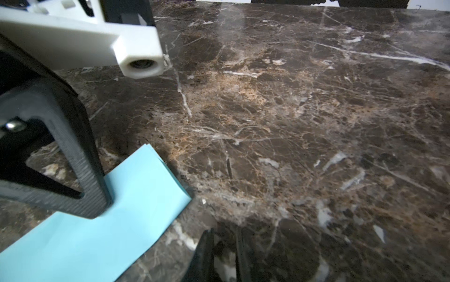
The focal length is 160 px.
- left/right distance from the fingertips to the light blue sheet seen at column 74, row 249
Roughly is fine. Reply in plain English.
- For the fingers to line up with the light blue sheet seen at column 74, row 249, the hand should shift 9 cm left.
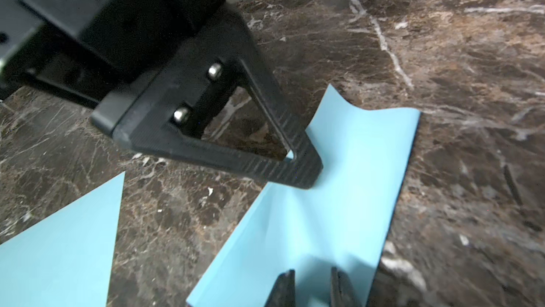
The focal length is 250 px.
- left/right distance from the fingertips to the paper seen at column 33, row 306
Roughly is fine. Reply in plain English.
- For the fingers to line up with the paper seen at column 33, row 306, the hand should shift 16 cm left.
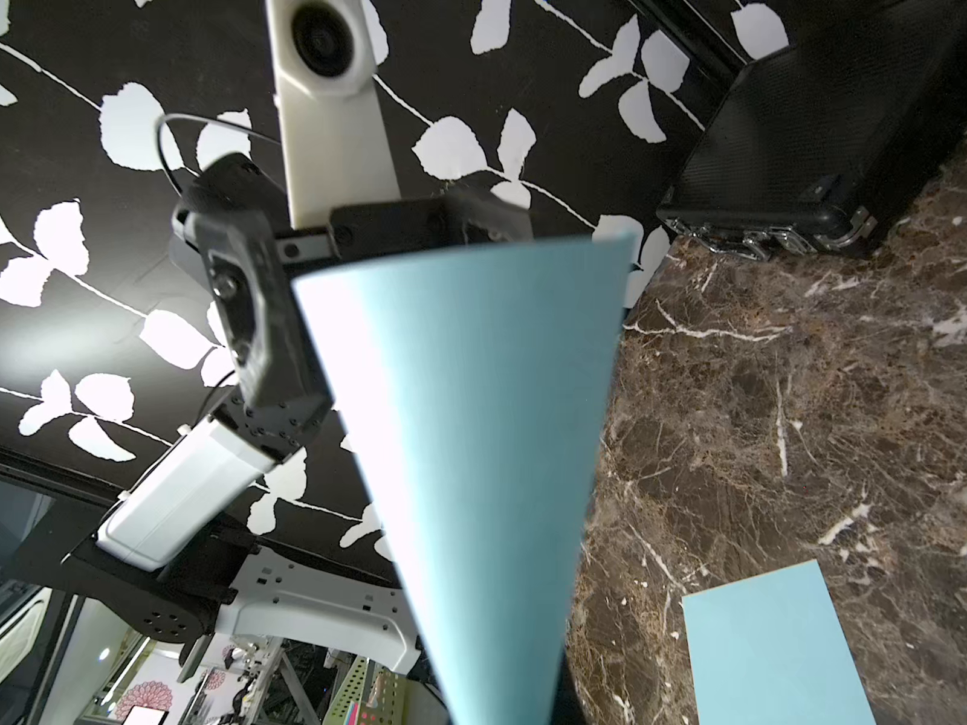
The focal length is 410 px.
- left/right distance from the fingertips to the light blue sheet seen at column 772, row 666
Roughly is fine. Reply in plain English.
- For the fingers to line up with the light blue sheet seen at column 772, row 666, the hand should shift 18 cm right.
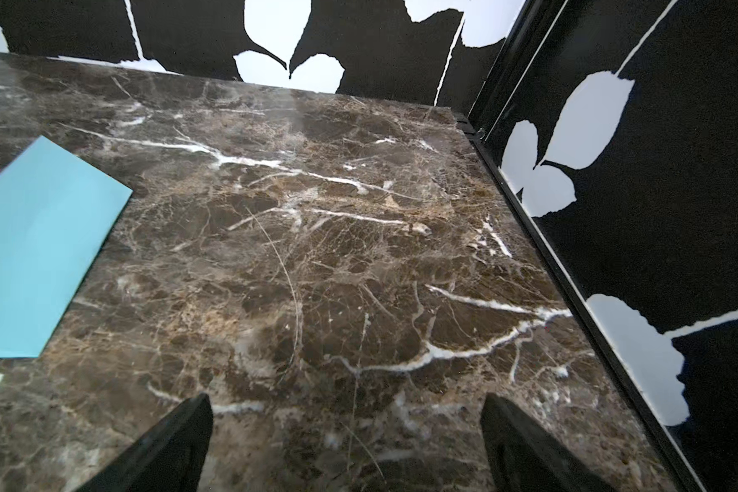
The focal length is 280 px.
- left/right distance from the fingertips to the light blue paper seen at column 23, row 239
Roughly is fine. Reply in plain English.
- For the fingers to line up with the light blue paper seen at column 23, row 239, the hand should shift 18 cm left.
